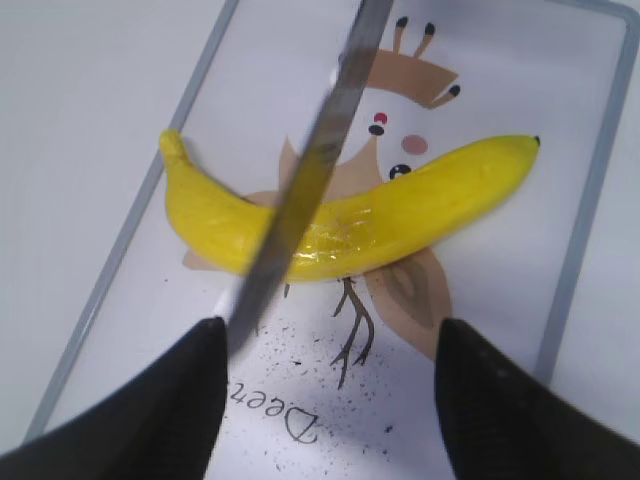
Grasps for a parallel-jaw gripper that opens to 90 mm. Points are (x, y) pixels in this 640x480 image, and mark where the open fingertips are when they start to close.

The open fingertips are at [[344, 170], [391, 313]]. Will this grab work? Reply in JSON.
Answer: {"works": true}

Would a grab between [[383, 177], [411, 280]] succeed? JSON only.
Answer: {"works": true}

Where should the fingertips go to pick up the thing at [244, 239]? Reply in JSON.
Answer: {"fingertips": [[350, 185], [390, 292]]}

